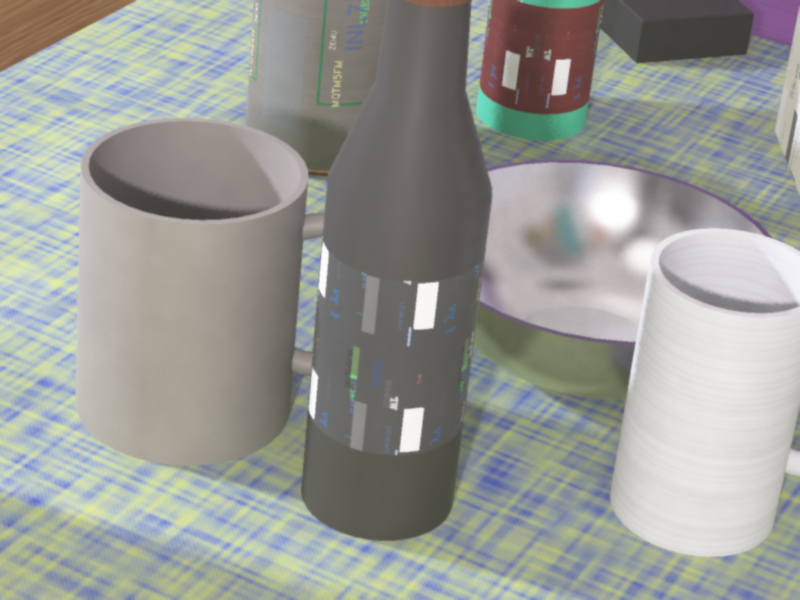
So how far is the box at x=677, y=28 from the mug at x=189, y=289? Use a full sentence.

The distance of the box at x=677, y=28 from the mug at x=189, y=289 is about 495 mm.

Camera-to-box at x=677, y=28 range? Use a full sentence.

Measured from the camera, the box at x=677, y=28 is 1243 mm away.

Which is closer to the camera if you compare the mug at x=189, y=289 and the point at x=629, y=276? Use a full sentence.

The mug at x=189, y=289 and the point at x=629, y=276 differ in depth, and the closer of them is the mug at x=189, y=289.

Which is the more distant of the point at x=540, y=191 and the point at x=184, y=314? Use a full sentence.

Between the point at x=540, y=191 and the point at x=184, y=314, the object deeper in the scene is the point at x=540, y=191.

